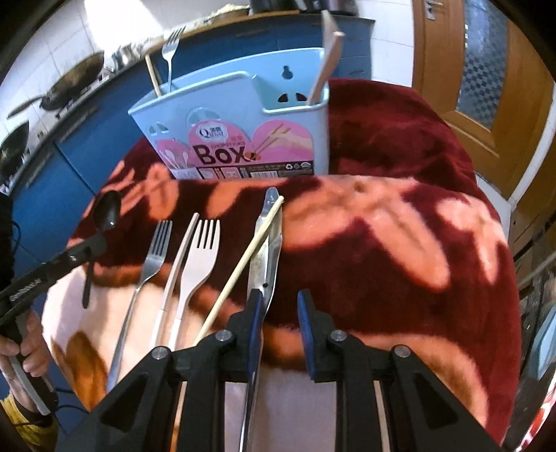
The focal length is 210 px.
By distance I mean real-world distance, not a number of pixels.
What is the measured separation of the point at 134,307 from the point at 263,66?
24.3 centimetres

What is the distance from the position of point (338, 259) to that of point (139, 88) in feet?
2.301

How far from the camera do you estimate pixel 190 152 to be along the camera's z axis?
0.183 meters

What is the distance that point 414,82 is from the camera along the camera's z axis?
810 mm

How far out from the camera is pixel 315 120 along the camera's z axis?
0.462ft

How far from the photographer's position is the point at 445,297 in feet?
0.345

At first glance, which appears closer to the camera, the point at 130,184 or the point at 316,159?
the point at 316,159

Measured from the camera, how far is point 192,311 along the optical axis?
136 mm

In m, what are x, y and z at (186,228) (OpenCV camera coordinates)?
(-0.082, -0.011, 0.176)

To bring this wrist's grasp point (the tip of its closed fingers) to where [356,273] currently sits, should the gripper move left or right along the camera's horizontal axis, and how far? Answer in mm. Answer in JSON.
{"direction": "right", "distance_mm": 49}

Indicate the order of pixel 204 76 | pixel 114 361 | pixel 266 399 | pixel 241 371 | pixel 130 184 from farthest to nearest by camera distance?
pixel 130 184 > pixel 204 76 > pixel 114 361 > pixel 266 399 > pixel 241 371

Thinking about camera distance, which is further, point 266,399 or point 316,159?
point 316,159

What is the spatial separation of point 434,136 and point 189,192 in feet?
0.946

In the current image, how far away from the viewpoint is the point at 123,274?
0.548ft

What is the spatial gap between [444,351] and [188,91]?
0.822ft

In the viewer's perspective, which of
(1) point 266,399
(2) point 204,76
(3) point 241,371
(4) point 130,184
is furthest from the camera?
(4) point 130,184

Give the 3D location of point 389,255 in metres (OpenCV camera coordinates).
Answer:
(0.075, 0.009, 0.130)

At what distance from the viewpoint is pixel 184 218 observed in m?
0.184

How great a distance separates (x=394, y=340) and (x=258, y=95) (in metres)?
0.181

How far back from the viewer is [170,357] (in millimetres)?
63

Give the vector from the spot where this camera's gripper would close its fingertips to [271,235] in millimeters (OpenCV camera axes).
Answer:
(-6, -41, 21)

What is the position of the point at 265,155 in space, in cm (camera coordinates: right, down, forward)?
(-1.1, -7.5, 17.5)

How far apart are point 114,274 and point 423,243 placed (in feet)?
0.913

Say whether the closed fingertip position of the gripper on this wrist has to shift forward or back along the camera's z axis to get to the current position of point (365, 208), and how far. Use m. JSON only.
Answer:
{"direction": "forward", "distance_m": 0.023}

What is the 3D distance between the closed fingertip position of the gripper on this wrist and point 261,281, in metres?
0.017

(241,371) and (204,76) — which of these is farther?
(204,76)

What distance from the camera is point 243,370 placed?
6.3 centimetres
